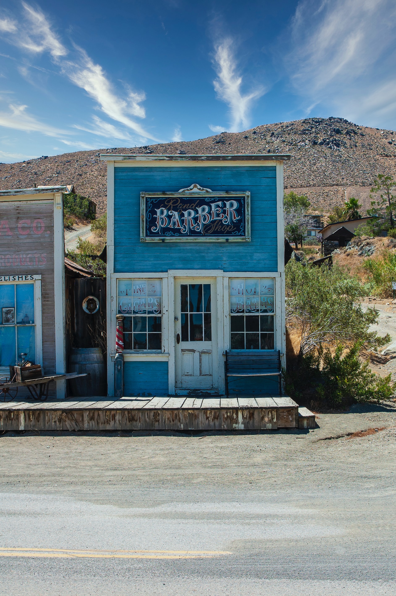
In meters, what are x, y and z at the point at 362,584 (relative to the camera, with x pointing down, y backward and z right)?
(2.14, -2.71, 1.23)

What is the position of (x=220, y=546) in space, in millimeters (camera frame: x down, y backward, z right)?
(2198, -3205, 199)

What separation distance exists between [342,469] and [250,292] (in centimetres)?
369

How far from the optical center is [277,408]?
5.85 metres

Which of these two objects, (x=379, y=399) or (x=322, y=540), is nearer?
(x=322, y=540)

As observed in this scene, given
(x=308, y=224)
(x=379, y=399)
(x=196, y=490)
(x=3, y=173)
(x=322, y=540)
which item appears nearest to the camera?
(x=322, y=540)

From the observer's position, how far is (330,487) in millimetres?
4219

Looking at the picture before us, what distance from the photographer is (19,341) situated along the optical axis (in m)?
7.38

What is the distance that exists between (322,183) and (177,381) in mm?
63366

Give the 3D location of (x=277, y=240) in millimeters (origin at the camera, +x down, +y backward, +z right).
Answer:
(-1179, -7426, 1630)

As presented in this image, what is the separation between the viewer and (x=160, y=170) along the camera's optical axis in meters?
7.57

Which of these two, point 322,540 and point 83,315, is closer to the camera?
point 322,540

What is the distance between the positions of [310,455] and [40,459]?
12.5 ft

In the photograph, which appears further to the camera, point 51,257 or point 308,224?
point 308,224

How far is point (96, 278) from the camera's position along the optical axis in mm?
7922

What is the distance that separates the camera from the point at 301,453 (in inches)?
201

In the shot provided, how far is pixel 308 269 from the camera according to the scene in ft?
37.4

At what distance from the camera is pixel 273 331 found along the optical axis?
741 centimetres

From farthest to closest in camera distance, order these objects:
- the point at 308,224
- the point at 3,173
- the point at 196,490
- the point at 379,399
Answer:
1. the point at 3,173
2. the point at 308,224
3. the point at 379,399
4. the point at 196,490

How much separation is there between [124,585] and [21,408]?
4107mm

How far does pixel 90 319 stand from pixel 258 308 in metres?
3.64

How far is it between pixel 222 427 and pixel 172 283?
9.72ft

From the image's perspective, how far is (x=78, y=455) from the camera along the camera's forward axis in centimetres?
523
